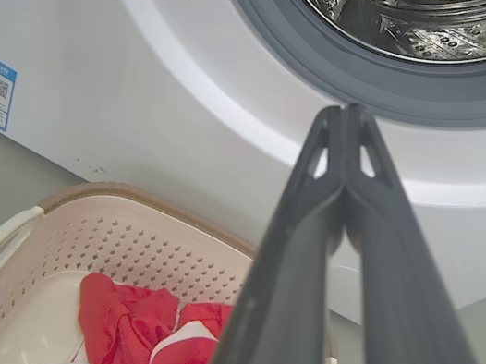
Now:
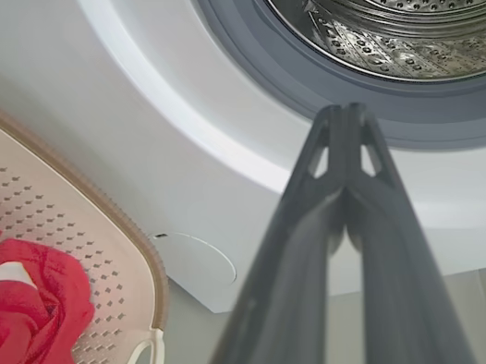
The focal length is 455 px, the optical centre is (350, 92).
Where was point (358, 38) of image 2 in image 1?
[441, 36]
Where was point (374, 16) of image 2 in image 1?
[451, 9]
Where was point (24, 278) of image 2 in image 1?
[205, 334]
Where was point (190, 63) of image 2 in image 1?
[286, 105]
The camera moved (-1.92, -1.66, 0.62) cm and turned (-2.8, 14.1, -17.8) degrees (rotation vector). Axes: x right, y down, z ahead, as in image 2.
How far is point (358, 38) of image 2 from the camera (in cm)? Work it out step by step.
Same point in image 1: (441, 36)
Lens distortion: small
Corrected for the turn = (441, 36) rotated by (2.8, -14.1, 17.8) degrees = (346, 28)
Parallax in x = 346 - 358 = -12 px
Pixels from centre = 346 - 350 = -4 px
Depth = (focal length · move right - pixels from centre · move ahead) / parallax = (455 · (-1.92) - (-4) · 0.62) / (-12) = (-873.6 - (-2.48)) / (-12) = -871.12 / (-12) = 72.6 cm
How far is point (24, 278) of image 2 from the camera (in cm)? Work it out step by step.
Same point in image 1: (205, 334)
Lens distortion: too large to triangulate
Depth by eye ≈ 37.7 cm
